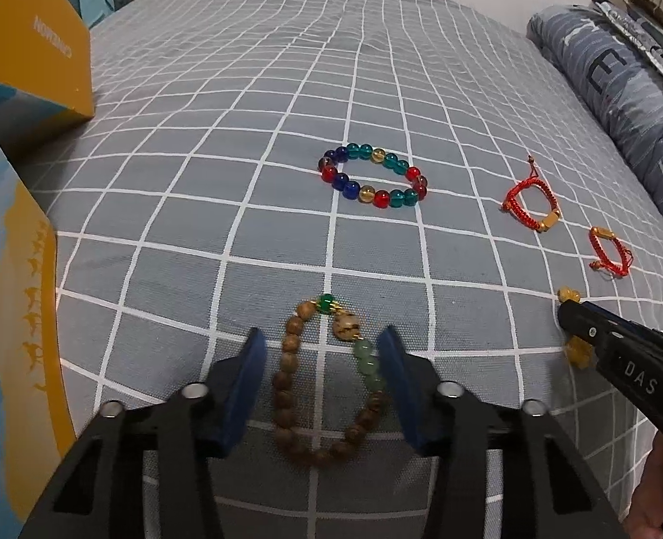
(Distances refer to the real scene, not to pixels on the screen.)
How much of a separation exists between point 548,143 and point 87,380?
1.643 feet

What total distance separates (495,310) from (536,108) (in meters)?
0.463

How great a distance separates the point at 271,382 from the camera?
110mm

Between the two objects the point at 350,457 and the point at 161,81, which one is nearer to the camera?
the point at 350,457

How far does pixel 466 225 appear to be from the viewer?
16.8 cm

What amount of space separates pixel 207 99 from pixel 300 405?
257 millimetres

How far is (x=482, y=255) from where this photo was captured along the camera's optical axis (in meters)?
0.156

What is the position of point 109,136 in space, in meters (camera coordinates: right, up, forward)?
(-0.191, 0.114, 0.180)

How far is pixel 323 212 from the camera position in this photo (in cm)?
15.9

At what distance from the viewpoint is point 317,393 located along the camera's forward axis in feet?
0.358

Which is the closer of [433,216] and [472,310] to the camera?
[472,310]

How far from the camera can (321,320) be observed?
0.411 ft

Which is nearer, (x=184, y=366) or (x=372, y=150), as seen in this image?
(x=184, y=366)

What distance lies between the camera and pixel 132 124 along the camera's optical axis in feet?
0.628

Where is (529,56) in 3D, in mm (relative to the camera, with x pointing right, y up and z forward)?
(579, 607, 529)

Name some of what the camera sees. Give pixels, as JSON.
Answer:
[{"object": "brown wooden bead bracelet", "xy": [298, 449]}, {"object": "multicoloured glass bead bracelet", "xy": [375, 182]}]

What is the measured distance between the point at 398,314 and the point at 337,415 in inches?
2.08

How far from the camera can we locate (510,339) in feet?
0.424
